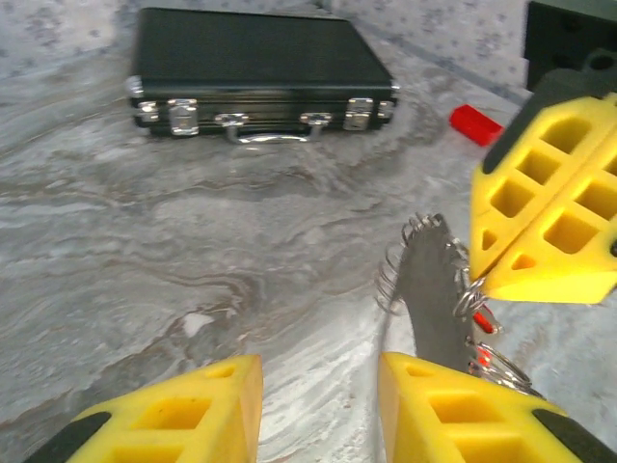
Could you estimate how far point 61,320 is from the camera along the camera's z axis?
0.27m

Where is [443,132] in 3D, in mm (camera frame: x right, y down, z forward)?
(178, -135, 513)

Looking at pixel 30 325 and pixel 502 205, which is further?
pixel 30 325

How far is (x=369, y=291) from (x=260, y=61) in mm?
286

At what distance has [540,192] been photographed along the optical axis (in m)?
0.11

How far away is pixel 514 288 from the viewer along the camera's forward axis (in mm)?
116

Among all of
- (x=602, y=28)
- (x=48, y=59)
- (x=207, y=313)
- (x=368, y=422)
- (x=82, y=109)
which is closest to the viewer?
(x=602, y=28)

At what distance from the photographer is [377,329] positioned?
1.003 feet

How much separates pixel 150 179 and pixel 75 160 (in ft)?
0.26

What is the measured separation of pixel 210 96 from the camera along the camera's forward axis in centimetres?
38.5

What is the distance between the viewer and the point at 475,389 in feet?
0.23

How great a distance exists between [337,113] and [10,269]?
13.50 inches

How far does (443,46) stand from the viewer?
709mm

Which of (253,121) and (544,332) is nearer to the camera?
(544,332)

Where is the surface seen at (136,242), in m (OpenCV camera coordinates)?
(-0.153, 0.009, 0.326)

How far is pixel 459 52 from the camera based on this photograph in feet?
2.28

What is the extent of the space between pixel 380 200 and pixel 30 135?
37.5 centimetres
